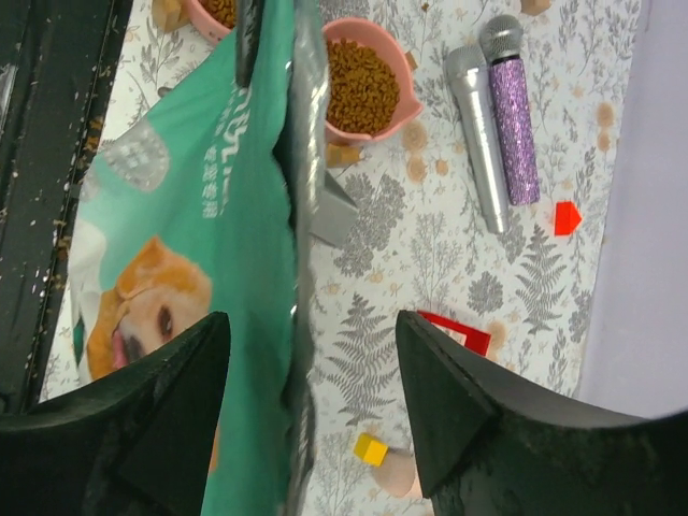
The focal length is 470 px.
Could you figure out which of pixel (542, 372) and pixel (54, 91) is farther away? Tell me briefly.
Pixel (542, 372), I'd say.
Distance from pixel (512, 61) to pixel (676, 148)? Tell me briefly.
29.2 cm
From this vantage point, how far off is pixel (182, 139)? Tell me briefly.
Estimated at 21.0 cm.
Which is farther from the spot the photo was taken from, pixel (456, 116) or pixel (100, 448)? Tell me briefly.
Pixel (456, 116).
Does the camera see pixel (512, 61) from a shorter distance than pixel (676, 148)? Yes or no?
yes
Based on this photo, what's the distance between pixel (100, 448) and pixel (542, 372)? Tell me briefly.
71.6 cm or so.
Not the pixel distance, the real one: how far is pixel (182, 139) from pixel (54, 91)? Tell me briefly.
I get 28.6 cm.
